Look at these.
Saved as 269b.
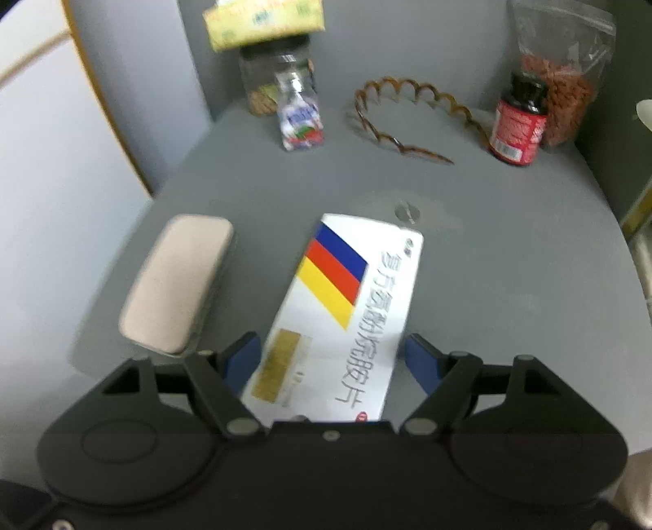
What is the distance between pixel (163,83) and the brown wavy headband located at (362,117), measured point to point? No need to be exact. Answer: ~34 centimeters
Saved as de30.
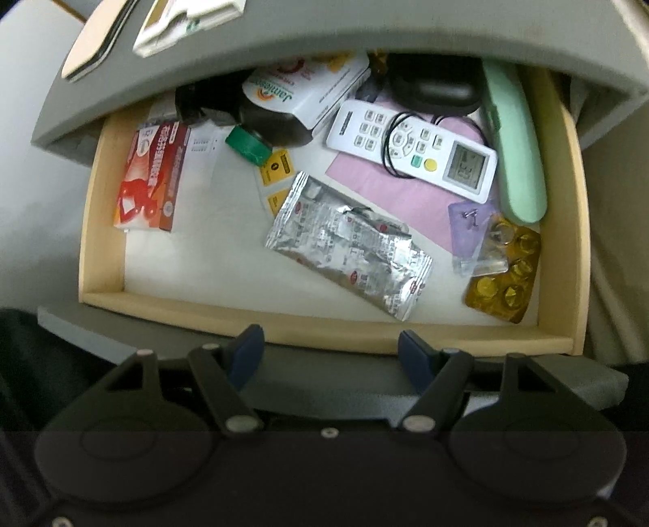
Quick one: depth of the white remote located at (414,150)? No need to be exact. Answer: ~23 centimeters
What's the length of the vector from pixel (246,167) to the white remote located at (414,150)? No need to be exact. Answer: ~15 centimeters
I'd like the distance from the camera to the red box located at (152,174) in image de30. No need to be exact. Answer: ~27 centimeters
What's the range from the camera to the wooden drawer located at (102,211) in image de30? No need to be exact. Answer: ~26 centimeters
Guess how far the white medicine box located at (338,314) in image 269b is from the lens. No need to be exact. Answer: ~19 centimeters
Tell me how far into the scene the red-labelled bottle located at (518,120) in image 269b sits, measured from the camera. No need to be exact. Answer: ~23 centimeters
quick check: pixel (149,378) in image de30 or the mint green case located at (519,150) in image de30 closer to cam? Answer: Pixel (149,378) in image de30
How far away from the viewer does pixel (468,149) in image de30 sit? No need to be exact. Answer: ~22 centimeters
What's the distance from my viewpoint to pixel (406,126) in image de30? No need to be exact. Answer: ~23 centimeters
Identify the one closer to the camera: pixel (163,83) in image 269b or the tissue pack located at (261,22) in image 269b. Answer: The tissue pack located at (261,22) in image 269b
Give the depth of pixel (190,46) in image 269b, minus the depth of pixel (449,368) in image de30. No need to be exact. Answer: 29 centimeters
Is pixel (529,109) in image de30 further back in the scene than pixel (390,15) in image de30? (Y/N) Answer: Y
